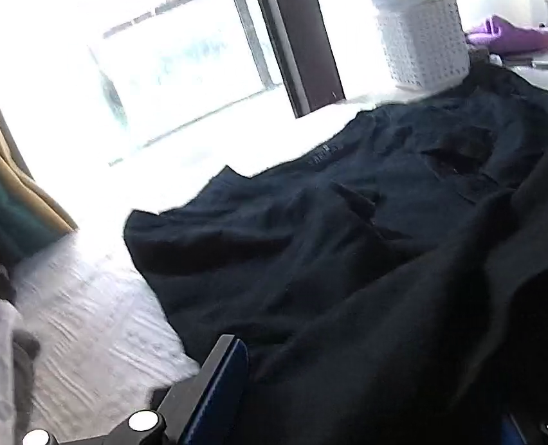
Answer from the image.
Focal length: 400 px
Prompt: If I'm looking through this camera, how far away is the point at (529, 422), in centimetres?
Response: Approx. 6 centimeters

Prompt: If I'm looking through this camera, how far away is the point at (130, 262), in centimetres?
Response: Approx. 35 centimeters

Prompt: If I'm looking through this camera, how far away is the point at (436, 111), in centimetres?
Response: Approx. 32 centimeters

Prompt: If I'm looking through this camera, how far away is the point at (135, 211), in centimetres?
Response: Approx. 32 centimeters

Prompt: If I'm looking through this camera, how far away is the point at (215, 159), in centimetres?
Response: Approx. 52 centimeters

